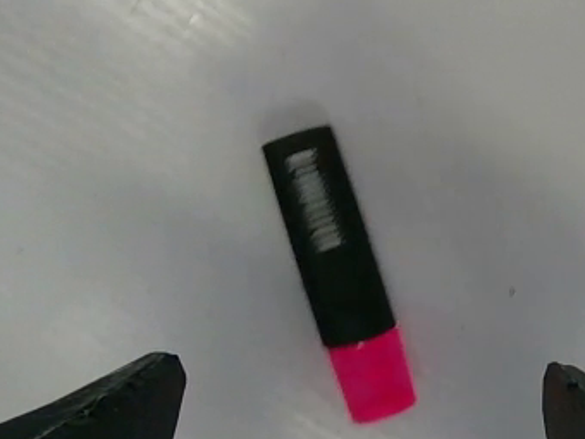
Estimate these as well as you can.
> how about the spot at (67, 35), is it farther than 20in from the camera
no
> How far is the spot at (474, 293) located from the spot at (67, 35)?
6.2in
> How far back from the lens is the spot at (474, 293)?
9.6in
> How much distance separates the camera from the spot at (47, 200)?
9.1in
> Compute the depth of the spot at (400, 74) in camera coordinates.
8.9in
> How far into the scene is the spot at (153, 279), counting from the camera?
9.4in
